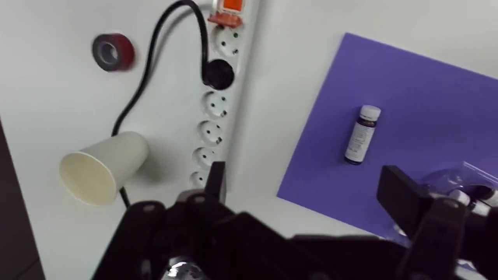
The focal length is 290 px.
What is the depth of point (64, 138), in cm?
51.0
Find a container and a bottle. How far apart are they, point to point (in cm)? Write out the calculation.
Container: at (453, 176), depth: about 38.0 cm
Bottle: at (360, 138), depth: about 36.3 cm
Difference in the image plane: about 14.0 cm
Depth difference = 38.0 - 36.3 = 1.7 cm
Straight-line distance = sqrt(difference in the image plane^2 + depth difference^2) = sqrt(14.0^2 + 1.7^2) = 14.1 cm
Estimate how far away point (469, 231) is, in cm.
11.2
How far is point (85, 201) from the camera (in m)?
0.402
